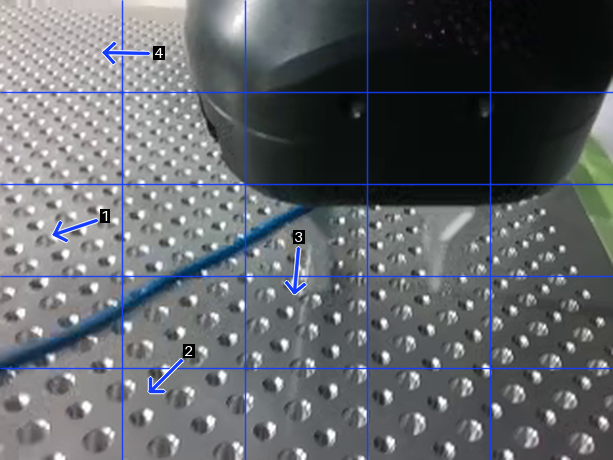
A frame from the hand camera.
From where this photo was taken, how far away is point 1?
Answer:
Estimated at 0.274 m.
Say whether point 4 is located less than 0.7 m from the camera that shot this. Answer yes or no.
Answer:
Yes
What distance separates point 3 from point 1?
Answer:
Roughly 0.114 m in a straight line.
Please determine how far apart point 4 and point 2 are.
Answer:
roughly 0.384 m
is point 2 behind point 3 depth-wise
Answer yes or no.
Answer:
No
